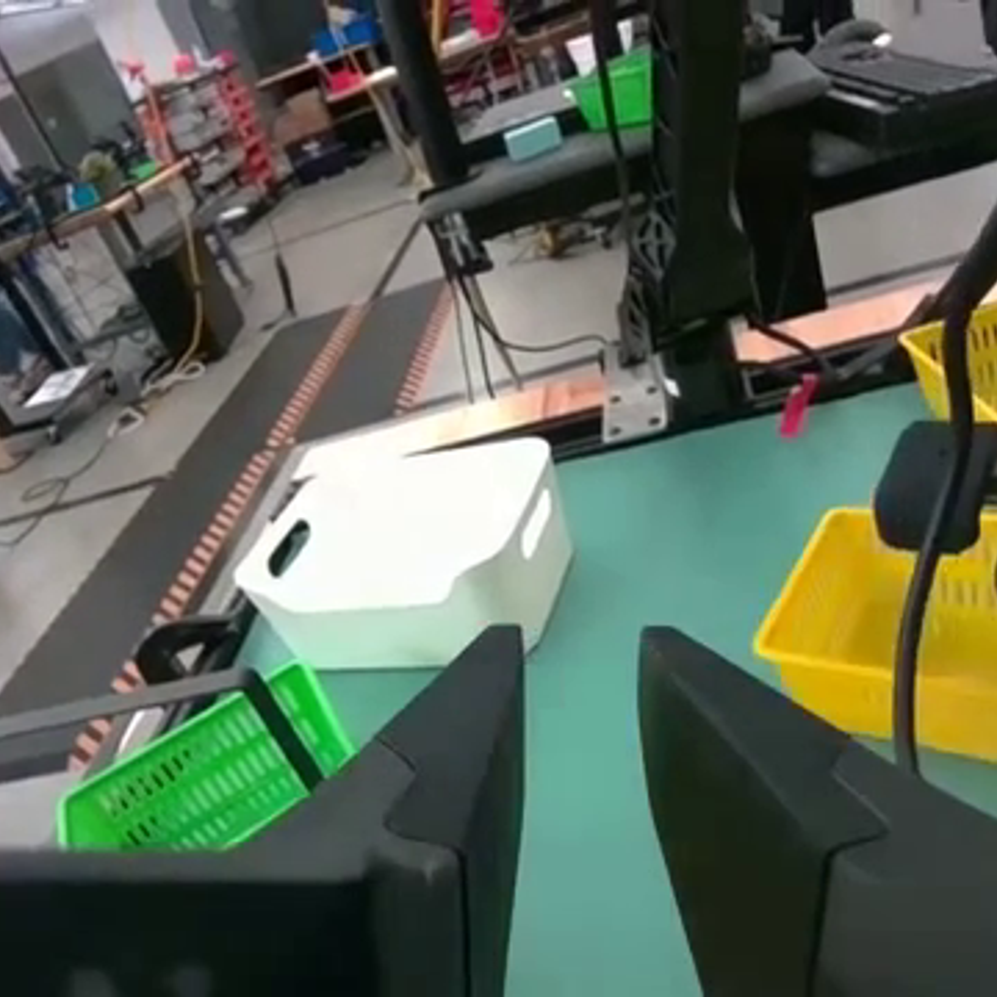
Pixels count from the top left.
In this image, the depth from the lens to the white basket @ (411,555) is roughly 643 millimetres.
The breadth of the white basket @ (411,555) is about 208 millimetres.
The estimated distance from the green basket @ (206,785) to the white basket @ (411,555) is 209 millimetres.
